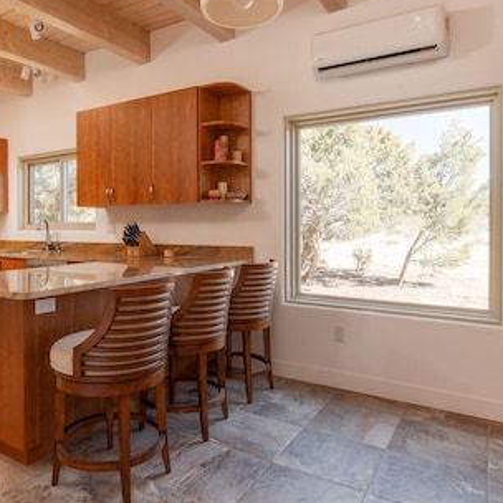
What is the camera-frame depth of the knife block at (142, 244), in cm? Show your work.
Edges: (124, 245), (156, 245)
Physical span across the line of sight ≈ 29.6 cm
Apparent span = 156 - 124 = 32 px
Focal length ≈ 430 px
Distance = focal length · physical span / apparent span = 430 · 29.6 / 32 = 397.8 cm
